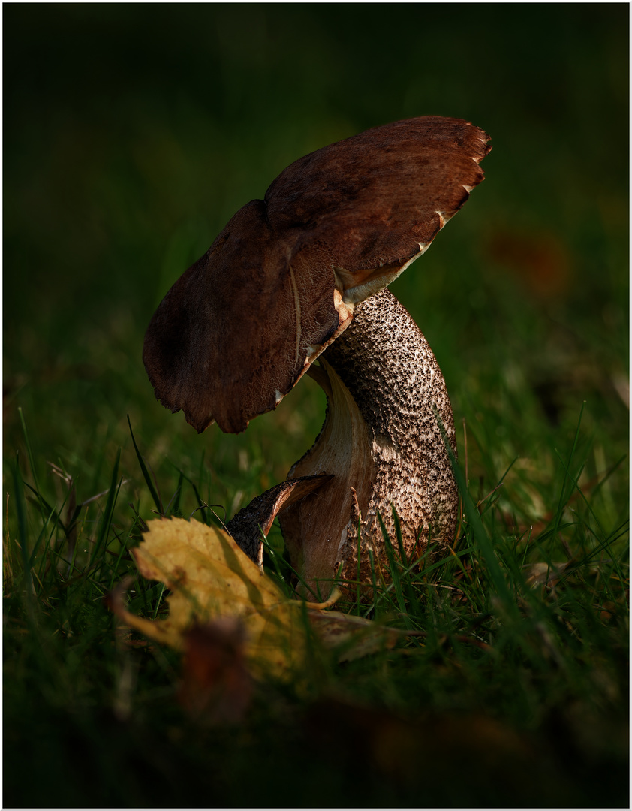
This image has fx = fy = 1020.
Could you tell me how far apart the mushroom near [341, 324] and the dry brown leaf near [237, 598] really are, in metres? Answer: 0.075 metres.
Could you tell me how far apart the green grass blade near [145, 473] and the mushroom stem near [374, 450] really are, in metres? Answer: 0.069 metres.
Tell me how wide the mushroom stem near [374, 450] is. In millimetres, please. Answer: 40 millimetres.
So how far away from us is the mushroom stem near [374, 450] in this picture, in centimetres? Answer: 29.6 centimetres.
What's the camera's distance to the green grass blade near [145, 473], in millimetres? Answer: 307 millimetres.
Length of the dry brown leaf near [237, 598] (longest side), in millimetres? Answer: 69 millimetres.
